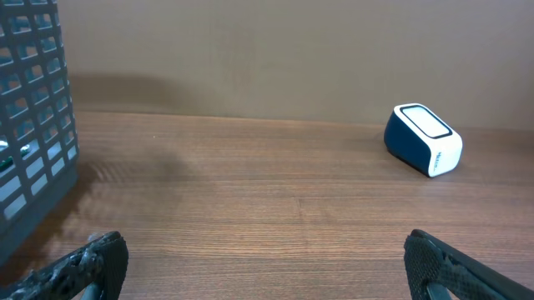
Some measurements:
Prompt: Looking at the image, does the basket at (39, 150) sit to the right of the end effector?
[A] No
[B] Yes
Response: A

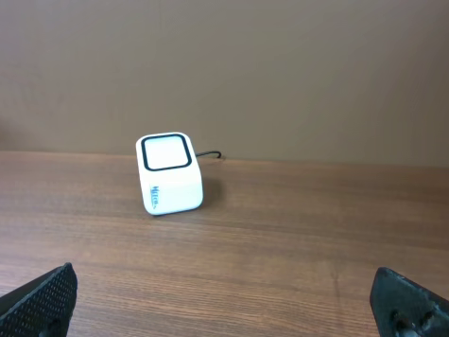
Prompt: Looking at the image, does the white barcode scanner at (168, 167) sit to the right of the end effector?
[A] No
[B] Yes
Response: A

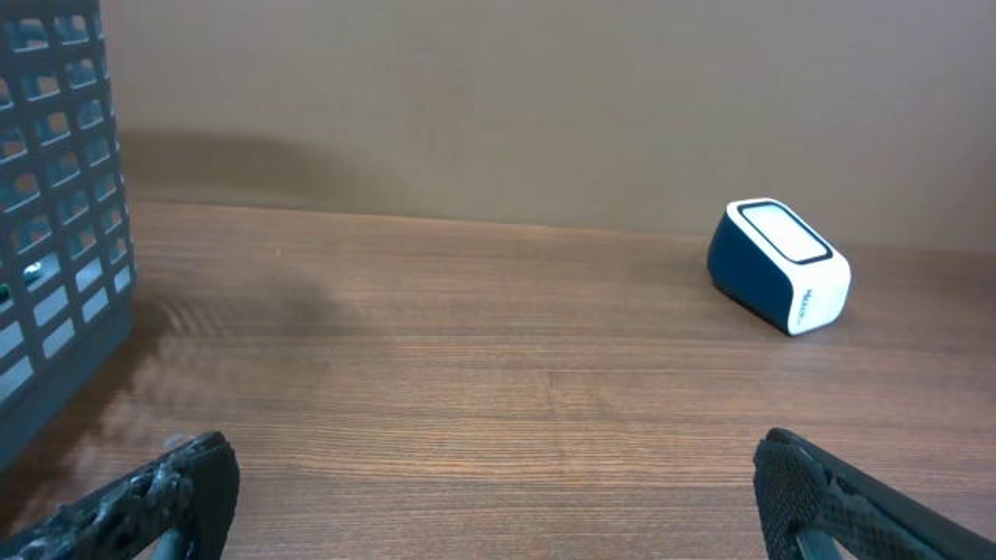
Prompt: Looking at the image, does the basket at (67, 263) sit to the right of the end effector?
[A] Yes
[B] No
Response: B

